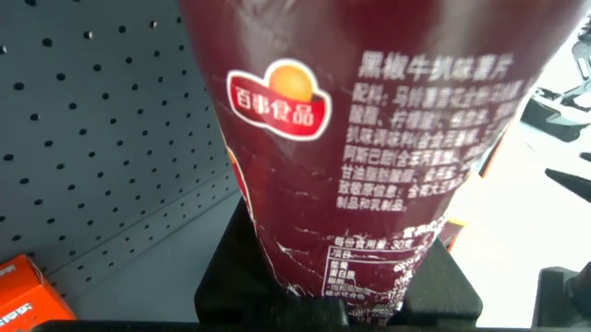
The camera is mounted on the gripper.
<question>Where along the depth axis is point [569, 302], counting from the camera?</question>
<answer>35.4 centimeters</answer>
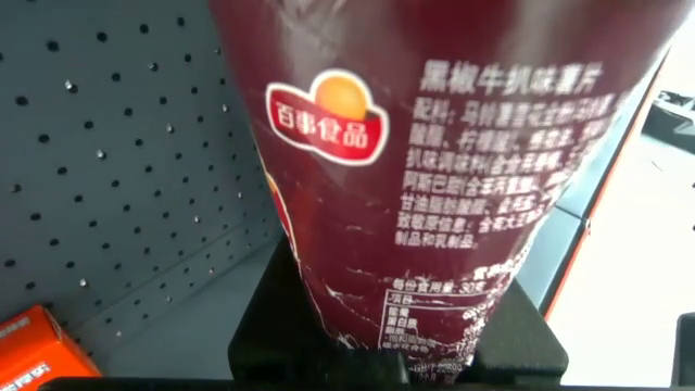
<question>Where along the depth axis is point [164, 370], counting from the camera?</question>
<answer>29.4 centimeters</answer>
